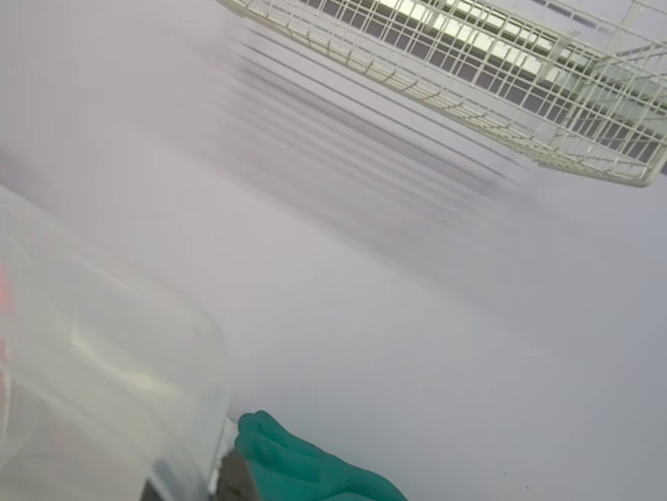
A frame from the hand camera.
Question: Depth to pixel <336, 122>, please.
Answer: It's roughly 48.7 centimetres from the lens.

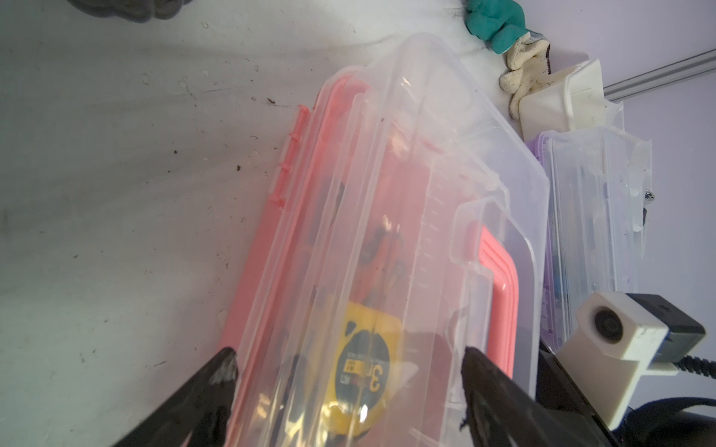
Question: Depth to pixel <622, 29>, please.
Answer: It's roughly 46.7 centimetres from the lens.

